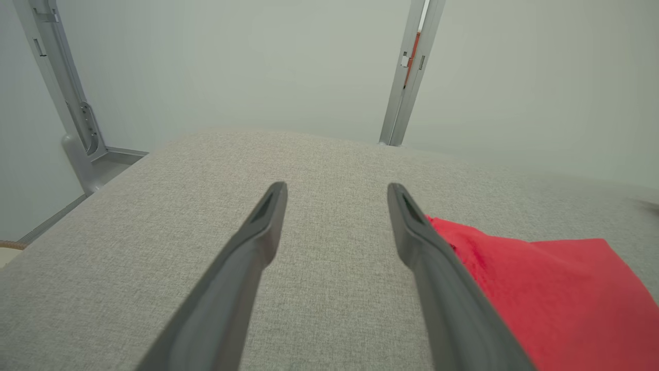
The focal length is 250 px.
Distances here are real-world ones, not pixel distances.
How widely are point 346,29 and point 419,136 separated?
1.230ft

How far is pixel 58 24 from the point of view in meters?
0.67

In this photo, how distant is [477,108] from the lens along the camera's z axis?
71.7cm

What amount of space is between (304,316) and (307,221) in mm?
100

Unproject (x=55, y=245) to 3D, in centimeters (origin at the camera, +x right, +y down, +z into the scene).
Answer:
(-26.4, 6.6, 22.4)

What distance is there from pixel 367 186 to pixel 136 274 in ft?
0.85

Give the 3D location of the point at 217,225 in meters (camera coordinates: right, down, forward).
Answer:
(-0.116, 0.050, 0.255)

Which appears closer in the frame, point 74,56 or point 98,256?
point 98,256

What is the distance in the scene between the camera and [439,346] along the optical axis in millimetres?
61

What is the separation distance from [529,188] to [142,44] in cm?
100.6

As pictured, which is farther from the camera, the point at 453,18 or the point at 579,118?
the point at 579,118

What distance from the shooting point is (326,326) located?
18.7 cm

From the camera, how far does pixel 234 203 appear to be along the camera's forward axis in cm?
28.4

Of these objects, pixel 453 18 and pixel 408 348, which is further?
pixel 453 18

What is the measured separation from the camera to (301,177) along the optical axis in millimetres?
340

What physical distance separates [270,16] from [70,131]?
0.59 m

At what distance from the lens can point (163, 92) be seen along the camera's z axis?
2.558ft

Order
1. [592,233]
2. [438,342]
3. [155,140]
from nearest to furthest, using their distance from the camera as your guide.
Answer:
[438,342] < [592,233] < [155,140]

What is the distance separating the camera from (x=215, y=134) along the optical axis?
446 mm

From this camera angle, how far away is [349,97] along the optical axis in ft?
2.43

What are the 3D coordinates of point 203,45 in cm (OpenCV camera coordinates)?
(-36.3, -37.4, 70.0)

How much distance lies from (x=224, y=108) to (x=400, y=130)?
55.8cm

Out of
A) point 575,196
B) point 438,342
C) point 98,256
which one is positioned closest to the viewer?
point 438,342
